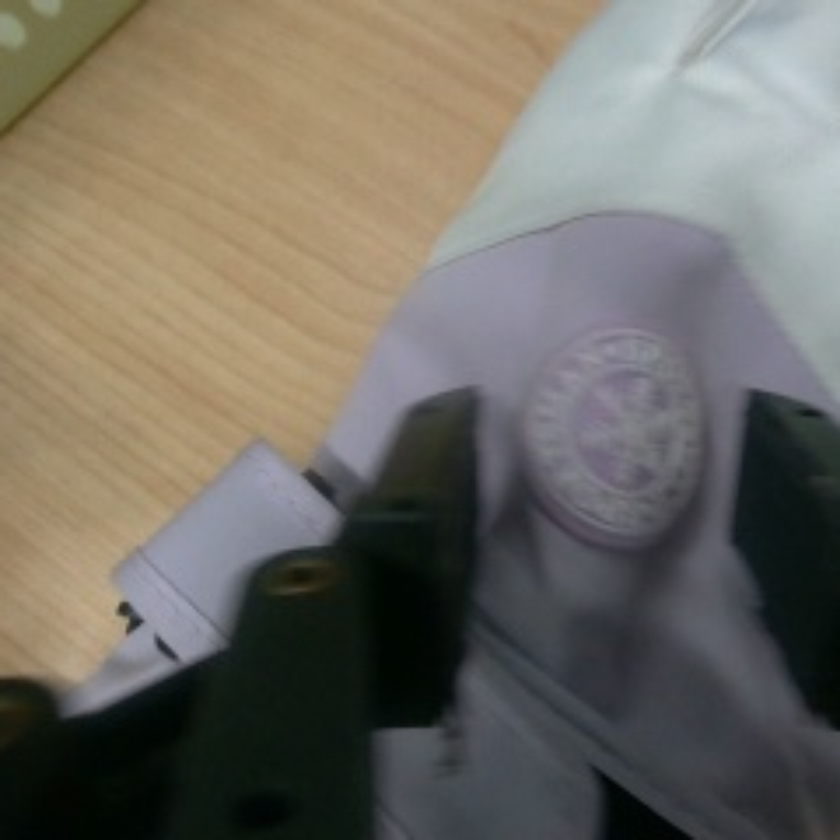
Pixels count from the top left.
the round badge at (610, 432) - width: 2 cm
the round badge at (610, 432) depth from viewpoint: 9 cm
